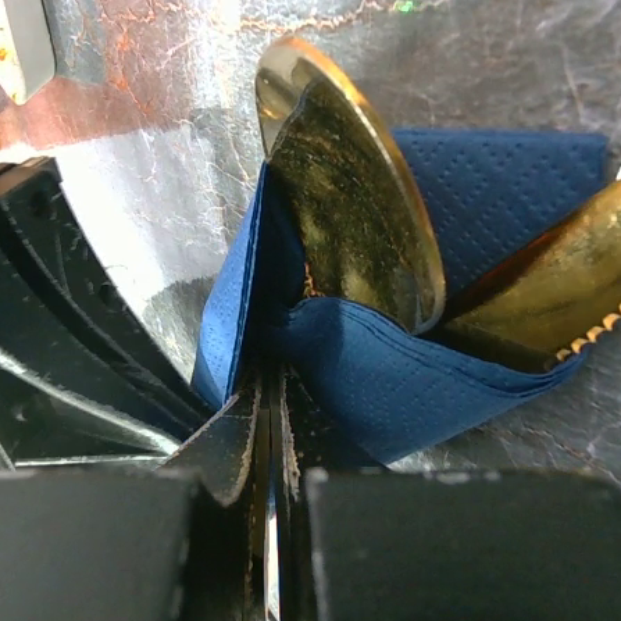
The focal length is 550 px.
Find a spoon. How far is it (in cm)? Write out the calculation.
Location: (352, 197)
Endpoints: (303, 41), (385, 314)
Apparent size = √((385 - 303)² + (314 - 41)²) = 285 px
Real size ≈ 4.7 cm
Distance = focal length × real size / apparent size = 550 × 4.7 / 285 = 9.1 cm
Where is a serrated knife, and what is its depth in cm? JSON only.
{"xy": [595, 274], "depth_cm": 6.5}
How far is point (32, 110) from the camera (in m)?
0.294
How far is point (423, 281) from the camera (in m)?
0.083
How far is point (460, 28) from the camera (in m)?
0.069
